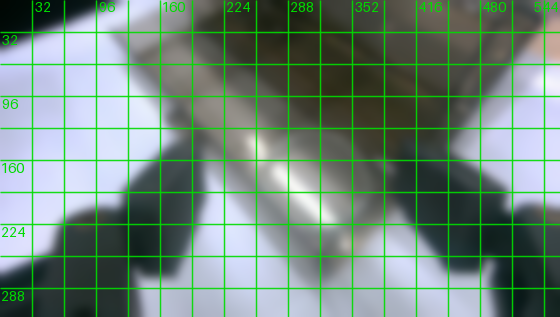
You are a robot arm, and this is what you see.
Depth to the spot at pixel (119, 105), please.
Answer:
21.2 cm.
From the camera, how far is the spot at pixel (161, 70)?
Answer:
22.7 cm.
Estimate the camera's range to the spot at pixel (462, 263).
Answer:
7.7 cm.
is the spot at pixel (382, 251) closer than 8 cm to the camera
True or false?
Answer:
False.
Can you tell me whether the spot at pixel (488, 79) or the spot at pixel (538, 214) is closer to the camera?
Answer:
The spot at pixel (538, 214).
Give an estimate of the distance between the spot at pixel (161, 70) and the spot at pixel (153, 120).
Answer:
5.0 cm.
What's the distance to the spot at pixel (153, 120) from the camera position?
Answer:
20.1 cm.
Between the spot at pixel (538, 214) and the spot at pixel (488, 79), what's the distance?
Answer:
4.3 cm.
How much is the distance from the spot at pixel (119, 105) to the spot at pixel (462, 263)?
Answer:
22.7 cm.
